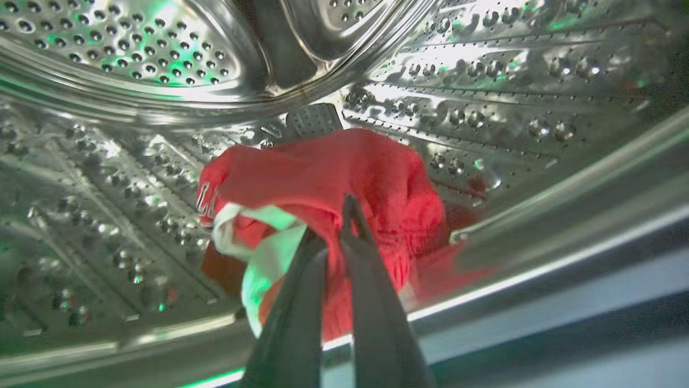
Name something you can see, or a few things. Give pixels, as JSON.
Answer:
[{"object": "steel drum", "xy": [135, 59]}, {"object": "red garment", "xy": [323, 166]}]

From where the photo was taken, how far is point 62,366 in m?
0.105
